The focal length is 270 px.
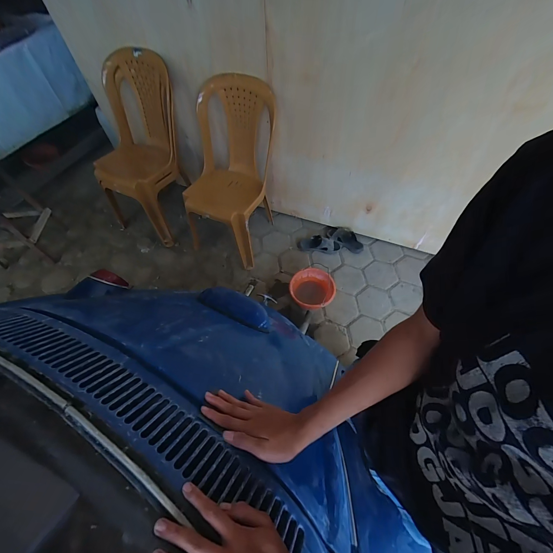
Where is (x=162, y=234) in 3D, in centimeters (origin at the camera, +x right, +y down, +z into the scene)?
(-70.9, -26.1, 167.6)

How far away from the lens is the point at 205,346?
0.583 metres

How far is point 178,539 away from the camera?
11.64 inches

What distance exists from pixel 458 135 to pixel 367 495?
123.7 cm

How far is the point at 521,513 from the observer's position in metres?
0.210

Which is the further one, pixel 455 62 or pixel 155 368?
pixel 455 62

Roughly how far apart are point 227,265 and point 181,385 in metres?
1.292

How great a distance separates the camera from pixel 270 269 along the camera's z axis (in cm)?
171.8

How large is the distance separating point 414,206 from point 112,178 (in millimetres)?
1545

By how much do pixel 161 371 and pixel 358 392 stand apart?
330 millimetres

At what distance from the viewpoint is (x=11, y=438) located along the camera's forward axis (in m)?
0.427

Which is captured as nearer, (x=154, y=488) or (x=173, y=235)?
(x=154, y=488)

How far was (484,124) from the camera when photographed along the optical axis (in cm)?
103.4

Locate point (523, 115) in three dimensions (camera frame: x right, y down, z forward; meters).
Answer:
(0.946, -0.617, 1.032)

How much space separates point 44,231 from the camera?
175.9cm

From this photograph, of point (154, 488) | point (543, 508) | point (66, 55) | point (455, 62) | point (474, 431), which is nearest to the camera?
point (543, 508)

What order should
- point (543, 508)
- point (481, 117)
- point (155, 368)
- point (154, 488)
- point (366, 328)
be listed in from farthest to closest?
point (366, 328) > point (481, 117) > point (155, 368) > point (154, 488) > point (543, 508)

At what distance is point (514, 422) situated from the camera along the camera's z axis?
0.658 feet

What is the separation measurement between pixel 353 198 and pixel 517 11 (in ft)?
2.808

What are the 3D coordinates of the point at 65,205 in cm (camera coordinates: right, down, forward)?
(-143.0, -48.2, 182.7)

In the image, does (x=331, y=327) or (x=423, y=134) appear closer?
(x=423, y=134)

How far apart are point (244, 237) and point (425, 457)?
1289 mm

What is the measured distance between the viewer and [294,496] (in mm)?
424
